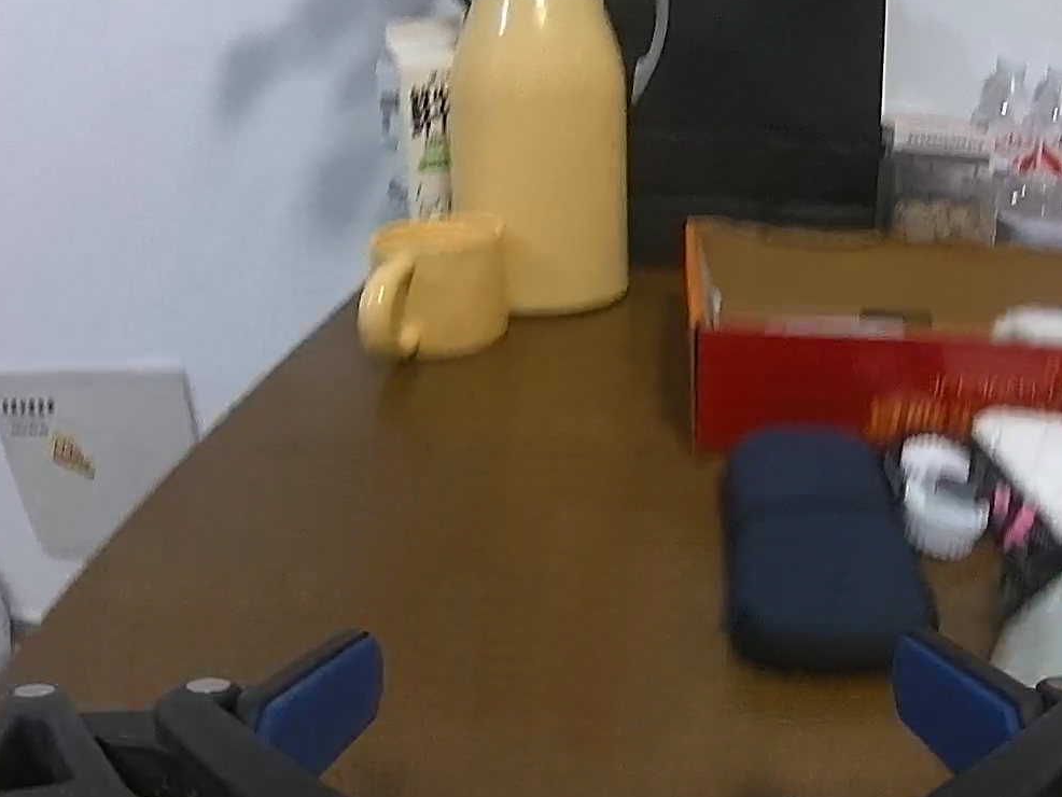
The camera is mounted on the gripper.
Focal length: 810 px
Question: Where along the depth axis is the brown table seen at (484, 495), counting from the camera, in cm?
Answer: Estimated at 38.1 cm.

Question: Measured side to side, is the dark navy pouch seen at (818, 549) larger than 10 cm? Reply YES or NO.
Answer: NO.

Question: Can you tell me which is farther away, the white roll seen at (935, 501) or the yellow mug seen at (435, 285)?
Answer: The yellow mug is the more distant one.

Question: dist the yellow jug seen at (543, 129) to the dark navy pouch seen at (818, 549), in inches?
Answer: ~15.4 in

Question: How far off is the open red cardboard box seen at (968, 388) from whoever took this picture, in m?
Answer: 0.381 m from the camera.

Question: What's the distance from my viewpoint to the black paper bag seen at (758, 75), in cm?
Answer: Its depth is about 66.2 cm.

